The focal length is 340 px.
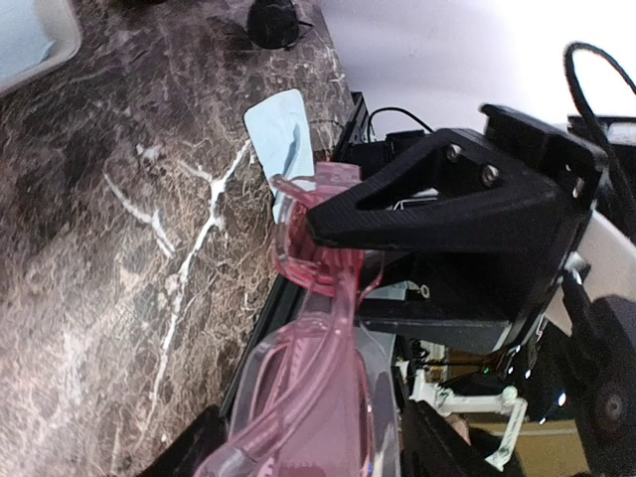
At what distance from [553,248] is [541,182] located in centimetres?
2.4

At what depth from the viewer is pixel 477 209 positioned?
0.301ft

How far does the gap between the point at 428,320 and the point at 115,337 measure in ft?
0.530

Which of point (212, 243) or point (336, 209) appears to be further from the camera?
point (212, 243)

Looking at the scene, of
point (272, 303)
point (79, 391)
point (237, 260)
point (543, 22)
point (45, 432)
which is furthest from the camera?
point (543, 22)

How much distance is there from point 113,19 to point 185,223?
0.147 m

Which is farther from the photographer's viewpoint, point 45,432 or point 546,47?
point 546,47

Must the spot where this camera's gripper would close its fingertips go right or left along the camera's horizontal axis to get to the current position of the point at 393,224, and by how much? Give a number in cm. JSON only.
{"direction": "right", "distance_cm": 2.2}

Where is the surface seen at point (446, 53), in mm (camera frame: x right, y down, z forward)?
(257, -349, 538)

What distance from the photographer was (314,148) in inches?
16.59

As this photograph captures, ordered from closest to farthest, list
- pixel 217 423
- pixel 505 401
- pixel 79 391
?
pixel 217 423 → pixel 79 391 → pixel 505 401

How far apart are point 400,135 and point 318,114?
11.9cm

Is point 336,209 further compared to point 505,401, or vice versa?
point 505,401

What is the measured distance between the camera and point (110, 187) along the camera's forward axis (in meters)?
0.169

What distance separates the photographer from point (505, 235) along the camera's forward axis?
0.308ft

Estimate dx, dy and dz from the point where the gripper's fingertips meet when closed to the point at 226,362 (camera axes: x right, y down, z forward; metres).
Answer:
(-0.067, 0.041, 0.158)

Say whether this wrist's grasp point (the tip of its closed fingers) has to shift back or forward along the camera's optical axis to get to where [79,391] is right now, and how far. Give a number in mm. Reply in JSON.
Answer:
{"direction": "forward", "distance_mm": 46}

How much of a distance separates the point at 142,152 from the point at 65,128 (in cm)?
5.5

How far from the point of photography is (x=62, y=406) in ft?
0.416

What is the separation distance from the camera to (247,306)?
282 millimetres

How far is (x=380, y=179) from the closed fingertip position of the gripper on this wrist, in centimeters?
8.2

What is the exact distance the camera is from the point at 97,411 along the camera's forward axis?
146 mm

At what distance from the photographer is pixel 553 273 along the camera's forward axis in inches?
4.23

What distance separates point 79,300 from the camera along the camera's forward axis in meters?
0.147

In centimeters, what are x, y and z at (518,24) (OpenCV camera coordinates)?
(37.4, -38.6, 44.6)

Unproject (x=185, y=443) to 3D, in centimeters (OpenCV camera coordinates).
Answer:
(-3.1, 5.1, 7.1)

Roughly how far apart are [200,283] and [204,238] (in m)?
0.032
